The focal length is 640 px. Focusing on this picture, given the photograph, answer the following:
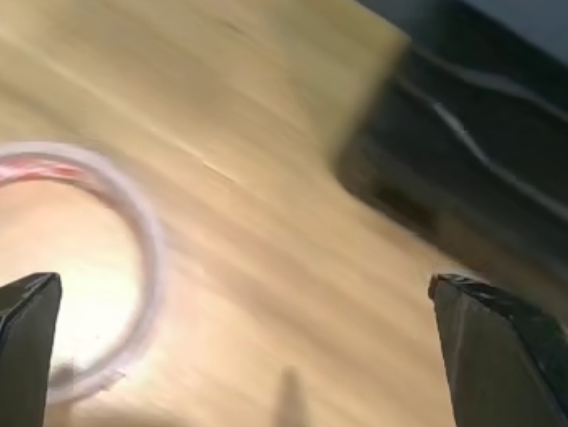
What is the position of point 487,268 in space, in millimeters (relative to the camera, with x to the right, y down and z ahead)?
(74, 20, 250)

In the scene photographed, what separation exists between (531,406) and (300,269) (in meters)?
0.15

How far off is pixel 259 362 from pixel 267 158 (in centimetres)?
7.7

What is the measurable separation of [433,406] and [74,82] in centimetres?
18.1

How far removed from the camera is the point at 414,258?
10.21 inches

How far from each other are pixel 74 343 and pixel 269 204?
8.8cm

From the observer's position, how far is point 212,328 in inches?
9.00

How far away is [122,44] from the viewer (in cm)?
24.7

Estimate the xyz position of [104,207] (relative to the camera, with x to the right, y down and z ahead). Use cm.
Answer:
(-6.5, -0.2, 22.8)

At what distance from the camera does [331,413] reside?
0.766ft

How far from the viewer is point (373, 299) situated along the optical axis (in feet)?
0.82

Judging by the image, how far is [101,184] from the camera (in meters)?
0.23

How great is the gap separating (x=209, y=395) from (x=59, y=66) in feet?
0.44

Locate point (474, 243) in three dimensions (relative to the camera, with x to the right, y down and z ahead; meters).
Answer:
(0.066, 0.011, 0.240)

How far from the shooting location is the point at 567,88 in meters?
0.26

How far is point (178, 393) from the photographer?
0.22 meters

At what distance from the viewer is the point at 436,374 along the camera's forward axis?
251mm

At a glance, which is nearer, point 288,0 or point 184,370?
point 184,370

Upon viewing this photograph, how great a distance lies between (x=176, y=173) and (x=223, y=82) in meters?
0.04

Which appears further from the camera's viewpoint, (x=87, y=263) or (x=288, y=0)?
(x=288, y=0)
